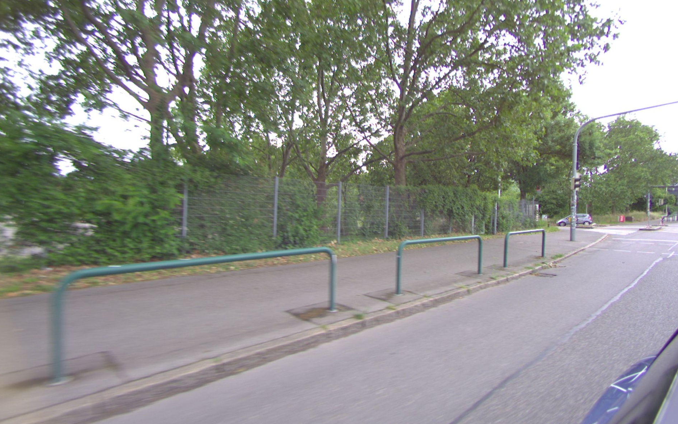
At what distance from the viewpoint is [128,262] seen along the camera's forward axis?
7.22 m

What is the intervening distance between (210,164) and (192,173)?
53cm

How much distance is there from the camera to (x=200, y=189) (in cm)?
857

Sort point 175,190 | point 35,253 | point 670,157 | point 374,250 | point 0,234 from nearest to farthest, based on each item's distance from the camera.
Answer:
point 0,234 → point 35,253 → point 175,190 → point 374,250 → point 670,157

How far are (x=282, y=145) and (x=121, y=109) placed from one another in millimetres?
19197

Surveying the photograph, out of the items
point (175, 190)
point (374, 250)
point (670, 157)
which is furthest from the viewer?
point (670, 157)

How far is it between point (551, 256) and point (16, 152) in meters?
13.0

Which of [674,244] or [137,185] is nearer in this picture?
[137,185]

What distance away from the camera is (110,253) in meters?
7.14

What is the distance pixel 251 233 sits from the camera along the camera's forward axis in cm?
932

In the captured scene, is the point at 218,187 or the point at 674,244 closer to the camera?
the point at 218,187

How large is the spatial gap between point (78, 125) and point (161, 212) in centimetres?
219

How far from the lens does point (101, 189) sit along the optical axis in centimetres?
707

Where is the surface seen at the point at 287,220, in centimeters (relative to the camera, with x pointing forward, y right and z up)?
(1002, -143, -23)

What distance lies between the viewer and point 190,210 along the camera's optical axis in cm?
849

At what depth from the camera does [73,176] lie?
22.9ft

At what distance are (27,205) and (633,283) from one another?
1167cm

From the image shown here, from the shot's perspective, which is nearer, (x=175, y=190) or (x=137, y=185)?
(x=137, y=185)

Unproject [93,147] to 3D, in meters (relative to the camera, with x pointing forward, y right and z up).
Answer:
(6.56, -4.54, 1.16)

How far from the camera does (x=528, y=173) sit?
2743 centimetres

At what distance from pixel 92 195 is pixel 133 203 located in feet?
2.41

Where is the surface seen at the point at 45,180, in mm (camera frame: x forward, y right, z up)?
(6431, -5335, 552)

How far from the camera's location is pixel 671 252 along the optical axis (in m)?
12.8
